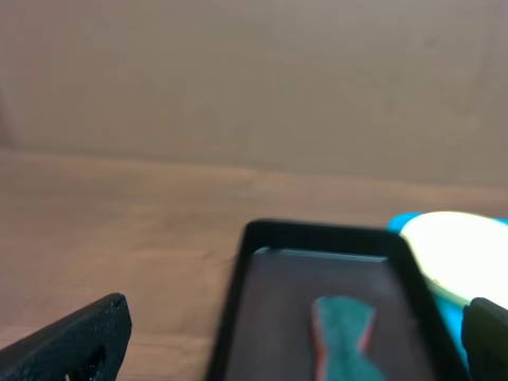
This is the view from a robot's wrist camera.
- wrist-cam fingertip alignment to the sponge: 0.041 metres to the right, then 0.157 metres down
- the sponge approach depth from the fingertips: 0.149 metres
